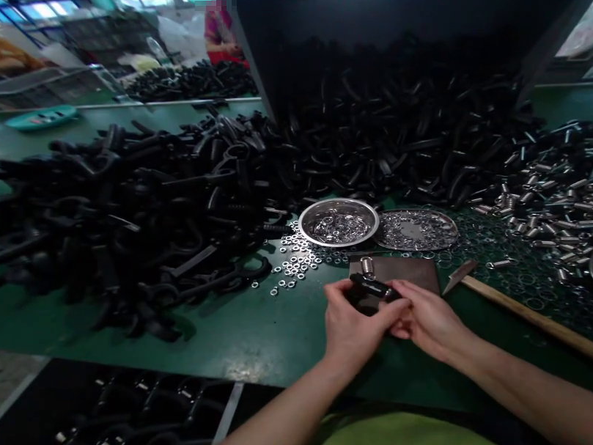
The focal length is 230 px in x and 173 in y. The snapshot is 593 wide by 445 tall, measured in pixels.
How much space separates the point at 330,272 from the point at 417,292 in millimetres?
182

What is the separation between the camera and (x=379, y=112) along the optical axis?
57.7 centimetres

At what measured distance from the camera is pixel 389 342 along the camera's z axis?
1.024ft

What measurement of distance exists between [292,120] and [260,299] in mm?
591

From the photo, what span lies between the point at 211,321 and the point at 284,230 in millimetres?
259

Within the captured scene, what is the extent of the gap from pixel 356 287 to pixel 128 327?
0.398 m

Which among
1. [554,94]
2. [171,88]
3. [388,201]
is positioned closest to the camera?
[388,201]

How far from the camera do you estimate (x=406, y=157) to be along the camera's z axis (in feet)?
1.621

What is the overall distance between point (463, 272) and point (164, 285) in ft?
1.705

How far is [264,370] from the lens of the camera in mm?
331

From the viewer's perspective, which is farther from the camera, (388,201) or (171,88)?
(171,88)

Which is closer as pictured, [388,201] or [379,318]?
[379,318]

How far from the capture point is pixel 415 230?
1.456 feet

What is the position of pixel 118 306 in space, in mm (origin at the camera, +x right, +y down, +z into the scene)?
(-298, 193, 442)

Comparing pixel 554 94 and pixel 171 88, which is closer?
pixel 554 94

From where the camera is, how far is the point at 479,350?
19.7 centimetres

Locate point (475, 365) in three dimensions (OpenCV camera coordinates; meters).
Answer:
(0.176, 0.187, 0.194)

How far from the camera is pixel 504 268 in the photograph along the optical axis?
34.9 centimetres

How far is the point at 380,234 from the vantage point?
45.8 cm

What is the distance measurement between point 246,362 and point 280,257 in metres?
0.226

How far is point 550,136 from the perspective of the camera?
39.8 centimetres

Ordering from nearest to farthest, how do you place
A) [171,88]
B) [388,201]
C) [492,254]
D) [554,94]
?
1. [492,254]
2. [388,201]
3. [554,94]
4. [171,88]

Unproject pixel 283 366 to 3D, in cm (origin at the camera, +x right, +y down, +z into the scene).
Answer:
(-1.7, 27.6, 33.0)
